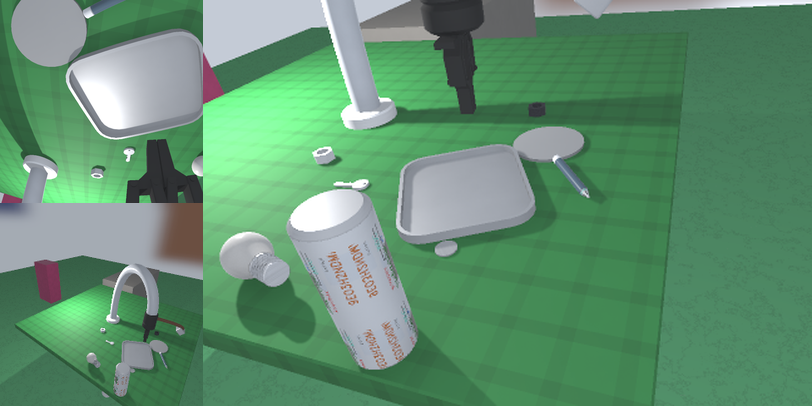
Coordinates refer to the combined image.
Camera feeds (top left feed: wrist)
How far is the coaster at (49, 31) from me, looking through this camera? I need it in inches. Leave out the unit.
7.2
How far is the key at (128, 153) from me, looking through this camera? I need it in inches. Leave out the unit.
12.8
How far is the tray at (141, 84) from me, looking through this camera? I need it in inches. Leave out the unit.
8.6
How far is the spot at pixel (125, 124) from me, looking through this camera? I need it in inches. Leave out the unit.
10.7
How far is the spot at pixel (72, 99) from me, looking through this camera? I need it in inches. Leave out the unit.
9.9
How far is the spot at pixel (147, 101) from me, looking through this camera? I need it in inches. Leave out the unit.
9.3
